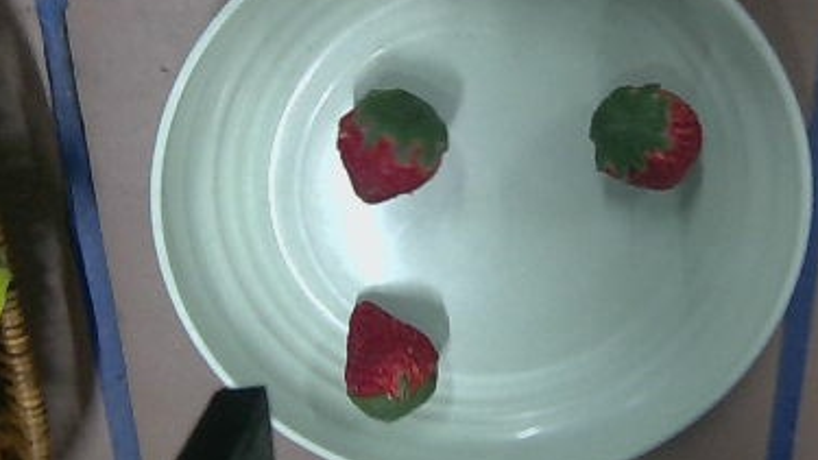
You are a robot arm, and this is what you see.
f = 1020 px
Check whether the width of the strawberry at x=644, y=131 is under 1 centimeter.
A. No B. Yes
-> A.
